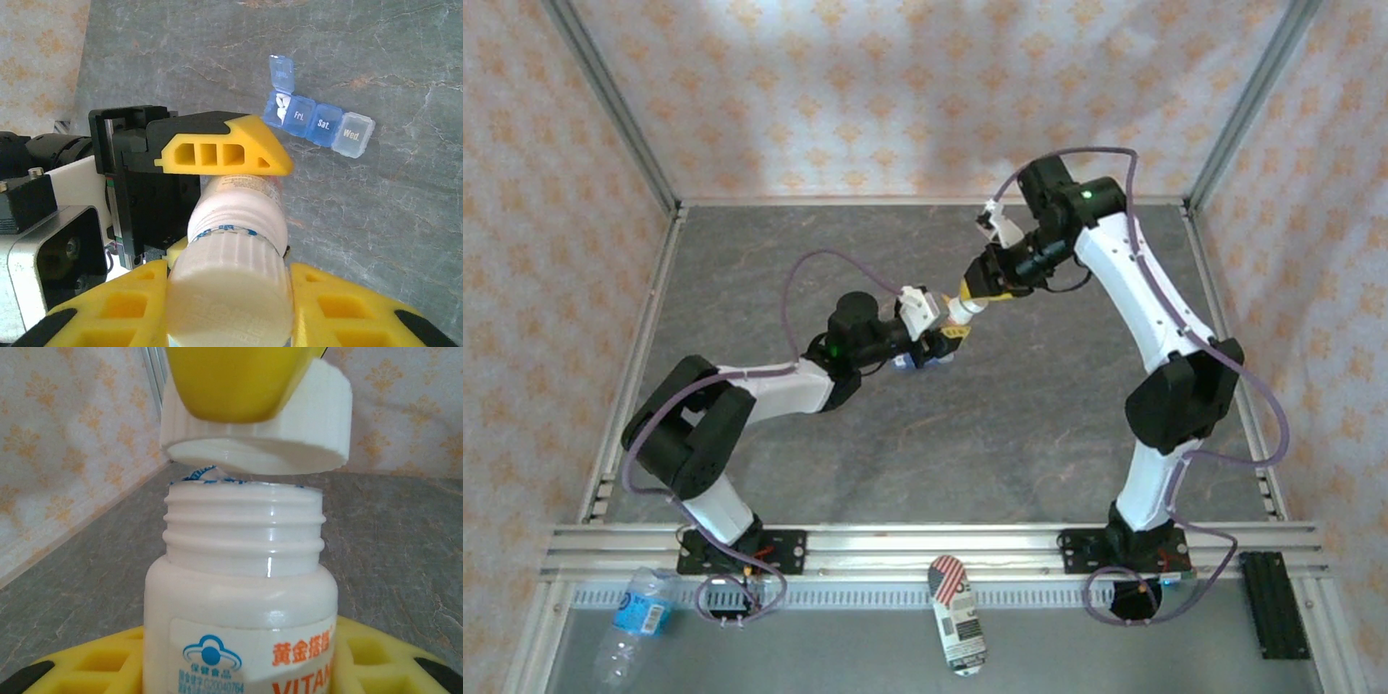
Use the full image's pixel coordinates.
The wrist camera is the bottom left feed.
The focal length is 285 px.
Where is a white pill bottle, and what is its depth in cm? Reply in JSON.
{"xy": [243, 585], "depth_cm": 5.4}
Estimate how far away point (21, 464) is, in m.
0.448
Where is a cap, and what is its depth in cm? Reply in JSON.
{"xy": [260, 427], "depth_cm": 4.5}
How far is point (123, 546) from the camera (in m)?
0.451
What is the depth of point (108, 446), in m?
0.592
